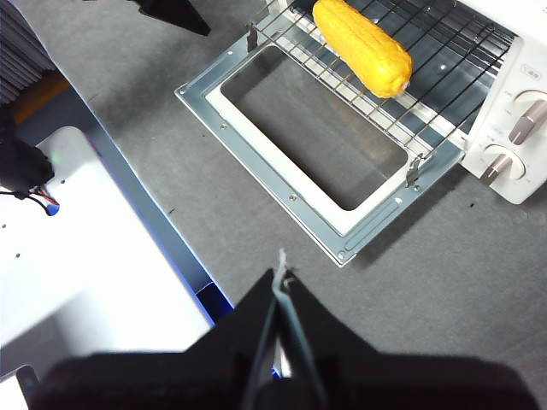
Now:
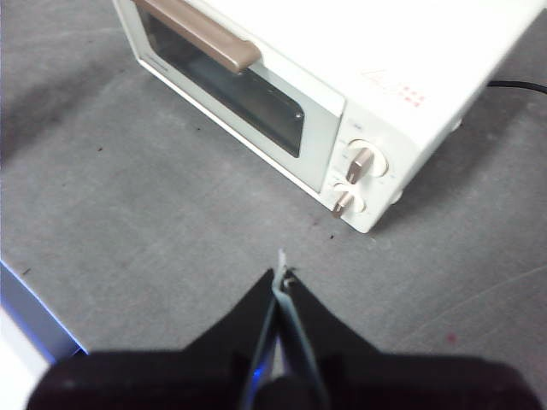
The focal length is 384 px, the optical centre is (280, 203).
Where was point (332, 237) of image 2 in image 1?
[471, 205]
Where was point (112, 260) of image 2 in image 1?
[243, 207]
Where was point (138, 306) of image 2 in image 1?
[265, 253]
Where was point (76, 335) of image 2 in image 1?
[210, 271]
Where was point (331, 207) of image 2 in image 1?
[477, 173]
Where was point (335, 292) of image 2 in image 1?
[470, 265]
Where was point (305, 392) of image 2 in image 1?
on the gripper
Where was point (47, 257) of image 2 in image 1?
[189, 200]
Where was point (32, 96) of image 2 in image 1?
[179, 50]
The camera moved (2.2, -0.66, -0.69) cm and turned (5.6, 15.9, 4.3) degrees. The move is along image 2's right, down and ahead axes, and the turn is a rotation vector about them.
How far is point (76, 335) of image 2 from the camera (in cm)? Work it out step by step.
Match in image 1: (210, 271)
Lens distortion: small
Without the rotation = (210, 271) rotated by (-5.6, -15.9, -4.3) degrees = (95, 329)
Disparity in x = 95 - 76 = 19 px
Pixels from centre = 95 - 280 = -185 px
Depth = (focal length * move right - pixels from centre * move ahead) / disparity = (384 * 2.2 - (-185) * (-0.69)) / 19 = (844.8 - 127.65) / 19 = 717.15 / 19 = 37.7 cm
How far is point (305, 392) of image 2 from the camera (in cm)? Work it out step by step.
Match in image 1: it moves with the camera, so can't triangulate
Estimated depth: about 8.3 cm
